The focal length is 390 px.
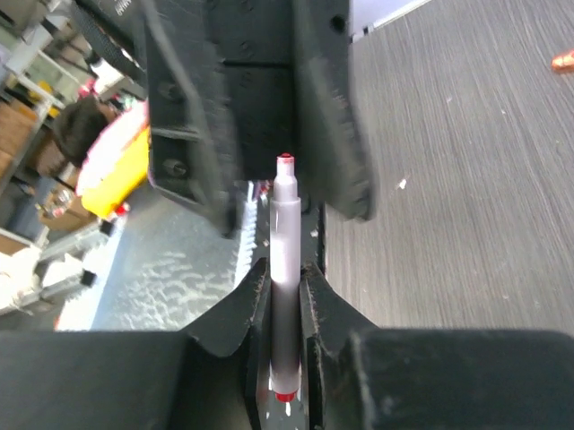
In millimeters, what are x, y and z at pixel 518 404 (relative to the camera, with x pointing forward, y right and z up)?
(29, 18, -15)

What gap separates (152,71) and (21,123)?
442.2 cm

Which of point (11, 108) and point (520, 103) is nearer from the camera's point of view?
point (520, 103)

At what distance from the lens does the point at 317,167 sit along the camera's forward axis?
0.14m

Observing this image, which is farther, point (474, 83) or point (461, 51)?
point (461, 51)

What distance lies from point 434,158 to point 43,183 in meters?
4.29

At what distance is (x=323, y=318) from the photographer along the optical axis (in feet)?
0.28

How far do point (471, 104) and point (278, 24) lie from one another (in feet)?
1.15

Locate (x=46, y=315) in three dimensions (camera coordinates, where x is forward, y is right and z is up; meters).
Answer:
(0.822, -0.512, -0.215)

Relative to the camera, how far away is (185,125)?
151mm

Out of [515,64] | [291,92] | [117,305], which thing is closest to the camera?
[291,92]

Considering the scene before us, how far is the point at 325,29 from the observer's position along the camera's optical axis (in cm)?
14.0

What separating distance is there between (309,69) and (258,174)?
0.175ft

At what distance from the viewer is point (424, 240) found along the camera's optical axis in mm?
386

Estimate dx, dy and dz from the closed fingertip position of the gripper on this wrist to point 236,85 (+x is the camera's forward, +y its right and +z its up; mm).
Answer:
(13, -20, 74)

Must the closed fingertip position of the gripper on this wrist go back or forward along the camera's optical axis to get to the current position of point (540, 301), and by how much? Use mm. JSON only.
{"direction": "forward", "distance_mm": 151}

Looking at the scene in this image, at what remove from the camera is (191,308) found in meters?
0.54

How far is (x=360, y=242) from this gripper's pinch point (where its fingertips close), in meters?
0.29

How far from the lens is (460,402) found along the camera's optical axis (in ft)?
0.10

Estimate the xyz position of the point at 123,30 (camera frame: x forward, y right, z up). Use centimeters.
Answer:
(21.4, -9.0, 10.2)

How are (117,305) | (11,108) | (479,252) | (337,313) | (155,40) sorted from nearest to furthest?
(337,313) → (155,40) → (479,252) → (117,305) → (11,108)

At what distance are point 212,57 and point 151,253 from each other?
605 millimetres

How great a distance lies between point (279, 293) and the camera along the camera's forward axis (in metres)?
0.12

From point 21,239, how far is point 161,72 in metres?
4.06

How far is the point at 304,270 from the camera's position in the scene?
12.6 centimetres

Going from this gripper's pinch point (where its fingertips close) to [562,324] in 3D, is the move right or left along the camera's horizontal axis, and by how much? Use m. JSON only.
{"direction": "right", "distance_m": 0.208}
